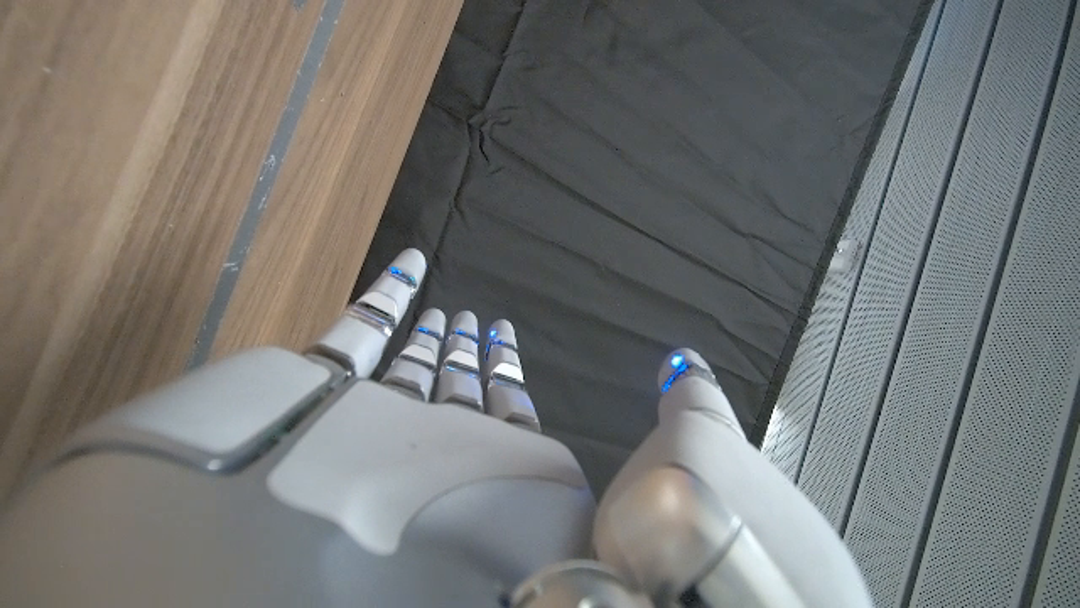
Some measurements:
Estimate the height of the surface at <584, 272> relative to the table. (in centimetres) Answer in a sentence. It's 31.4 cm up.
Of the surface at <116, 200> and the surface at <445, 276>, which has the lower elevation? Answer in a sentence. The surface at <116, 200> is lower.
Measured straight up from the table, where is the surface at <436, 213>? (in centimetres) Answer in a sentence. Its height is 4.9 cm.
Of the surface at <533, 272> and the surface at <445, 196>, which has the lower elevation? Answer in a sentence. The surface at <445, 196> is lower.
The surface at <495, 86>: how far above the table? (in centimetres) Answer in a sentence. Its height is 6.4 cm.
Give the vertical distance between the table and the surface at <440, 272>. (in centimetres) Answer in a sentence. Its height is 8.5 cm.
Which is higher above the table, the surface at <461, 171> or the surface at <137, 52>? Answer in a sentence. The surface at <461, 171> is higher.
